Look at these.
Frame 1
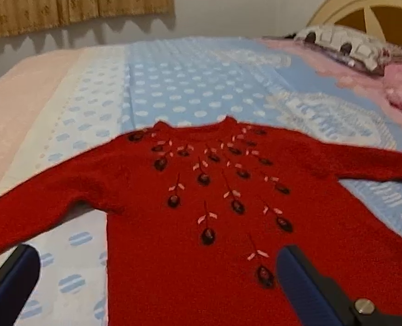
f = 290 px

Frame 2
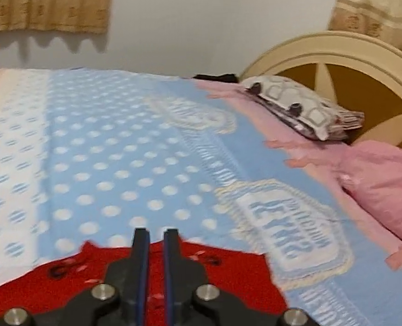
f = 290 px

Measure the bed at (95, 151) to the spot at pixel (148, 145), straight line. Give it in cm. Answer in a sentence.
My estimate is 14.2cm.
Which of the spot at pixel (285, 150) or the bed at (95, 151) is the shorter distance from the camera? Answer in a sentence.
The bed at (95, 151) is nearer the lens.
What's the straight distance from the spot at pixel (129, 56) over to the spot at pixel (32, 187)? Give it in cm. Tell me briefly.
168.2cm
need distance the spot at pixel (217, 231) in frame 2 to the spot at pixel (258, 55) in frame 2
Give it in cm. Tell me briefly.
Estimated: 153.4cm.
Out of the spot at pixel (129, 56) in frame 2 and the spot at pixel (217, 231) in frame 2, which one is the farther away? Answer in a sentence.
The spot at pixel (129, 56) in frame 2 lies farther out.
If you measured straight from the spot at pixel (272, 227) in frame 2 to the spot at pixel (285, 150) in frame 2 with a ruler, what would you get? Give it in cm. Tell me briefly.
Roughly 41.8cm.
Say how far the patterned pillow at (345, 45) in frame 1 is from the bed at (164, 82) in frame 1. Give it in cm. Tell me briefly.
Close to 86.2cm.
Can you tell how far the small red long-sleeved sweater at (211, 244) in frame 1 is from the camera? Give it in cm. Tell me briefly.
31.1cm or so.
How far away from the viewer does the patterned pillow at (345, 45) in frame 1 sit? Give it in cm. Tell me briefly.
Roughly 106.9cm from the viewpoint.
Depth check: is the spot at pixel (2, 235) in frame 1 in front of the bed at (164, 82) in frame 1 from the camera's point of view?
yes
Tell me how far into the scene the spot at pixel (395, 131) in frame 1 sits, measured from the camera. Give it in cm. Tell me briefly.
Maybe 59.2cm.
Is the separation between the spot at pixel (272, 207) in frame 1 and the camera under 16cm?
no
